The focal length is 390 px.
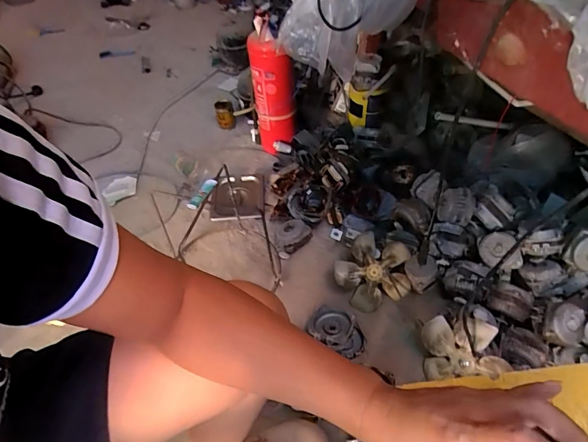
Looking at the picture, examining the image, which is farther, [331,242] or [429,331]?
[331,242]

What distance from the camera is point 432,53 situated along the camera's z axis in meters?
1.054

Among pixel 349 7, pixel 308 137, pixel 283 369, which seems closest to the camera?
pixel 283 369

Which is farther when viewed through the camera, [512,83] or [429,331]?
[429,331]

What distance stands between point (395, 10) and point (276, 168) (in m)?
0.695

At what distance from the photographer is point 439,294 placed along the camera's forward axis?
36.30 inches

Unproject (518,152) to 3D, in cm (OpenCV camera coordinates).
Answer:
(63.0, -19.3, 107.8)

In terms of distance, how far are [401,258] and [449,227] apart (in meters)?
0.129

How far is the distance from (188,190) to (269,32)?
0.515 metres

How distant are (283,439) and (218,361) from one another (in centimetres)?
45.8

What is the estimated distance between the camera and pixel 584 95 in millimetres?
374

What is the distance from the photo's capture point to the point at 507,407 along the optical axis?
0.254m

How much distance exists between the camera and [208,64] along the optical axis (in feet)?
5.739

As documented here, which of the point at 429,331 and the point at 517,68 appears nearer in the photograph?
the point at 517,68

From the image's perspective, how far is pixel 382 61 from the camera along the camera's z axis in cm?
128.0

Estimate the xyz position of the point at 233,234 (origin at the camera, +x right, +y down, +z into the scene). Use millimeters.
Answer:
(-168, 38, 1102)

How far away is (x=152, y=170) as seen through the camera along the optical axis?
1.328 metres

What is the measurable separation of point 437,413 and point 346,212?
834 mm

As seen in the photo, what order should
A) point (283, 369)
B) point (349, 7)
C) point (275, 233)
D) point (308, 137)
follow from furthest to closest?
point (308, 137)
point (275, 233)
point (349, 7)
point (283, 369)

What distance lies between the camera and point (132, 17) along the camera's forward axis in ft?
7.056

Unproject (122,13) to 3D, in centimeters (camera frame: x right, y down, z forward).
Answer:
(-93.3, -113.3, 222.3)

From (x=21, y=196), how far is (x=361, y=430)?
0.893 feet

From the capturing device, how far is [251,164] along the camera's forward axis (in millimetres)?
1324
